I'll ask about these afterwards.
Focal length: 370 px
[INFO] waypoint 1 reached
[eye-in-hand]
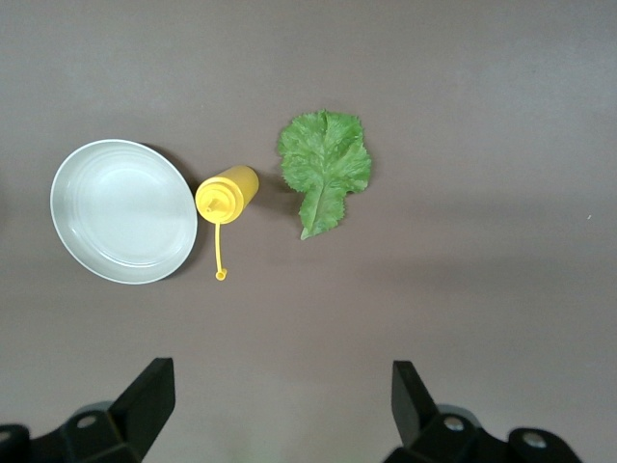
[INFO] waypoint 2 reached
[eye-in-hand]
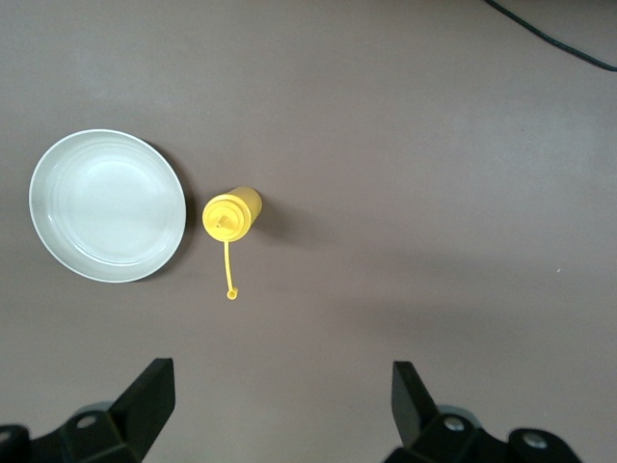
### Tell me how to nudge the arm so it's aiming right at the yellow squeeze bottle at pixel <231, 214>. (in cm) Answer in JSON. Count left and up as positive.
{"left_cm": 6.3, "up_cm": 5.5}

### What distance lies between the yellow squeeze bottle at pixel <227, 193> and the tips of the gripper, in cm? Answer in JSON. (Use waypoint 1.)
{"estimate_cm": 22.8}

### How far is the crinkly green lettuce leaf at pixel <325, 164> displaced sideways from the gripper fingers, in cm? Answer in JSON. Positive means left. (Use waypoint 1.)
{"left_cm": -3.2}

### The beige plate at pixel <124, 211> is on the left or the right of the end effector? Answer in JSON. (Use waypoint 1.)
{"estimate": "left"}

